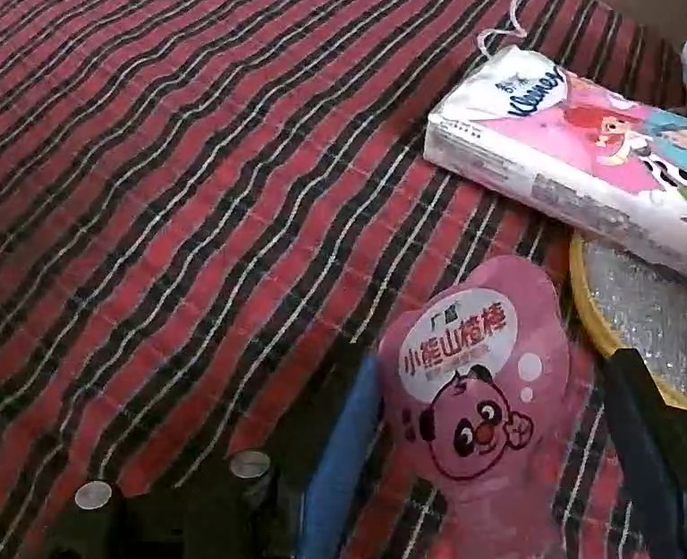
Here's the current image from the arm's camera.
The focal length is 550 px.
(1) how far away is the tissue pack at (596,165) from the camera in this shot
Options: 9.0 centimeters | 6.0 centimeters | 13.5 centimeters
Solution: 13.5 centimeters
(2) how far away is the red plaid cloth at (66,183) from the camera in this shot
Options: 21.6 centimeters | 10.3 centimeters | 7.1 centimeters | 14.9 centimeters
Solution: 14.9 centimeters
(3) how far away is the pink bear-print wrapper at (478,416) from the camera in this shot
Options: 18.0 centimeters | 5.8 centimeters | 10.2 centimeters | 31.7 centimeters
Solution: 10.2 centimeters
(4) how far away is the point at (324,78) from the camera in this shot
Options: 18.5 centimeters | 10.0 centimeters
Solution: 18.5 centimeters
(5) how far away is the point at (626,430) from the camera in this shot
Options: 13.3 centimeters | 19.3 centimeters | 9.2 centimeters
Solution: 9.2 centimeters
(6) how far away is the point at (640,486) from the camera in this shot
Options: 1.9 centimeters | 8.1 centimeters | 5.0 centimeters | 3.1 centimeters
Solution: 8.1 centimeters
